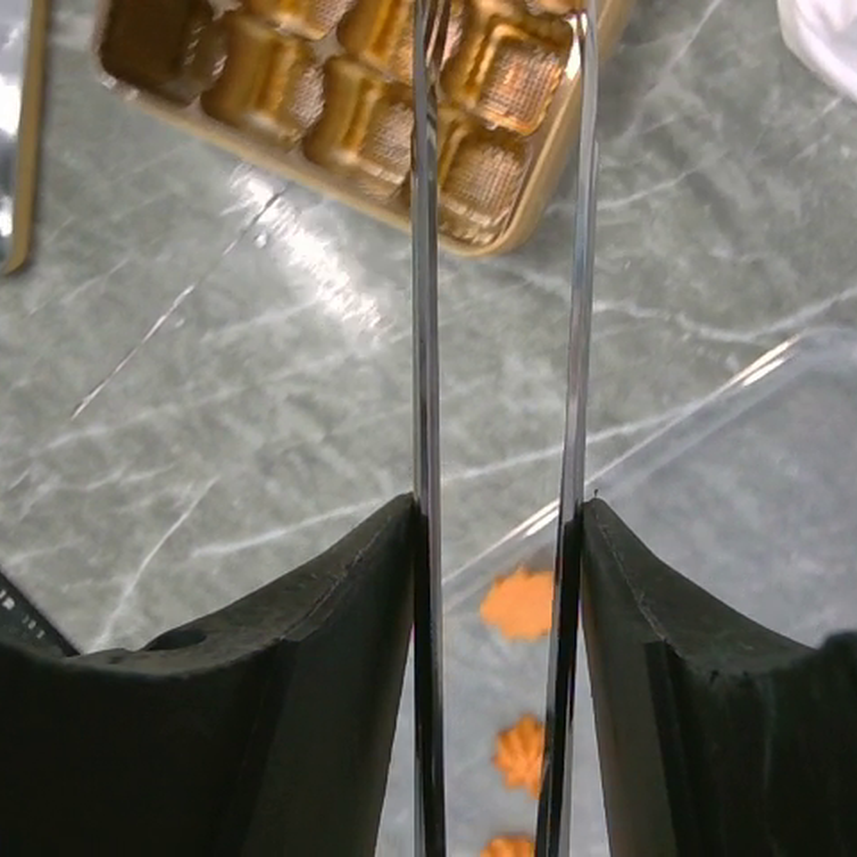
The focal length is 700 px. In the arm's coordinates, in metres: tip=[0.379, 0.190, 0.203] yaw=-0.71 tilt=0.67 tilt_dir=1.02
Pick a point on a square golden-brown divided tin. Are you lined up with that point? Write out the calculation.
Square golden-brown divided tin: at (297, 84)
Where the gripper would land if lowered straight down: (566, 381)
Error right in the image ≈ -0.113 m
Error up in the image ≈ 0.128 m
Image right, in the arm's axes = (cos(yaw), sin(yaw)) = (cos(-0.71), sin(-0.71)) = (0.758, -0.652)
Image up, in the arm's axes = (-sin(yaw), cos(yaw)) = (0.652, 0.758)
Move = error right · image right + error up · image up = -0.113 · (0.758, -0.652) + 0.128 · (0.652, 0.758) = (-0.002, 0.171) m
New position = tip + move = (0.379, 0.190) + (-0.002, 0.171) = (0.377, 0.361) m
Distance to move = √((-0.002)² + 0.171²) = 0.171 m
Lined up (within 0.02 m)? 0.171 ≥ 0.02, so no
